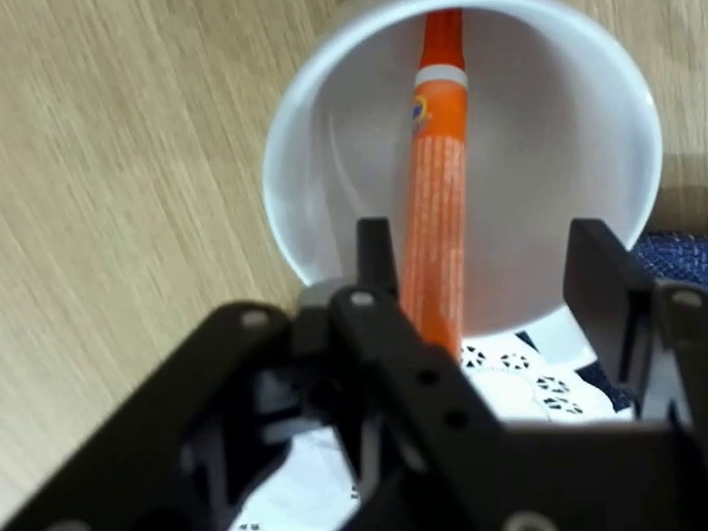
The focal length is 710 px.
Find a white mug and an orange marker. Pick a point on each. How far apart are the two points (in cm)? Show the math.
White mug: pixel (564, 130), depth ≈ 20.0 cm
Orange marker: pixel (431, 282), depth ≈ 17.5 cm
Difference in the image plane ≈ 5.6 cm
Depth difference = 20.0 - 17.5 = 2.5 cm
Straight-line distance = √(difference in the image plane² + depth difference²) = √(5.6² + 2.5²) = 6.1 cm
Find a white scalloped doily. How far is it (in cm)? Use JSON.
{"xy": [534, 391], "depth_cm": 28.2}
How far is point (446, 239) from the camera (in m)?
0.181
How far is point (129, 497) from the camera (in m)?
0.082
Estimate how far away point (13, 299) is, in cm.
28.6
